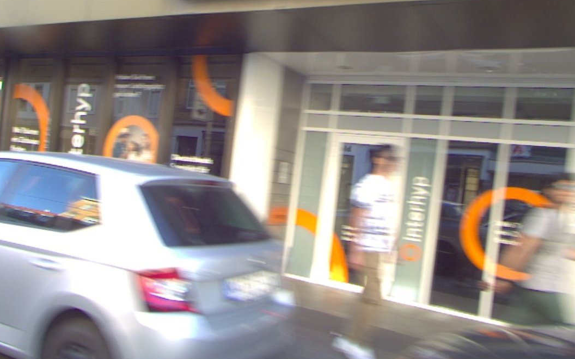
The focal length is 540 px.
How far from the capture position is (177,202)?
306cm

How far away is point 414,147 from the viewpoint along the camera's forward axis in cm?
748

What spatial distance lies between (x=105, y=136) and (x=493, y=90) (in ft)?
18.6

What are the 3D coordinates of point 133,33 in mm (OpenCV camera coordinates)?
(-1971, -1785, 6762)

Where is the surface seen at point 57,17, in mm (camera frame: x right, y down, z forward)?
(-2894, -1968, 6617)

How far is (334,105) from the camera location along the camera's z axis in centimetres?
953

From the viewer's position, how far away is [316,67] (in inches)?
294

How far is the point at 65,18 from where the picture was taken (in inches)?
257

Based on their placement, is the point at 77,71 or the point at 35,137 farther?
the point at 35,137

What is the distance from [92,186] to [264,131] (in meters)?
4.44

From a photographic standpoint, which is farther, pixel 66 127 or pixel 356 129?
pixel 66 127

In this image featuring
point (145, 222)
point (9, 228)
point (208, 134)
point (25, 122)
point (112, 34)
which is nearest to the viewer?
point (145, 222)

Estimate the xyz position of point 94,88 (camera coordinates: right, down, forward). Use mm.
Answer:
(-3500, -1587, 9528)

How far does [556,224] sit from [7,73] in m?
9.18

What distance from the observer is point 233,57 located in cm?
748

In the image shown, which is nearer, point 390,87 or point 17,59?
point 390,87

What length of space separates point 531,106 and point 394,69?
86.9 inches

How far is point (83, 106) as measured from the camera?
8631 mm

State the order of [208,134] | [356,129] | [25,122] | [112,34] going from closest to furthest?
1. [112,34]
2. [356,129]
3. [25,122]
4. [208,134]

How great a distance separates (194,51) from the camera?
7.49 m

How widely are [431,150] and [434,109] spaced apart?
5.63 ft

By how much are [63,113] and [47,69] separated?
1.64 metres

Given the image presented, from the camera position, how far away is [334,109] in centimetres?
966
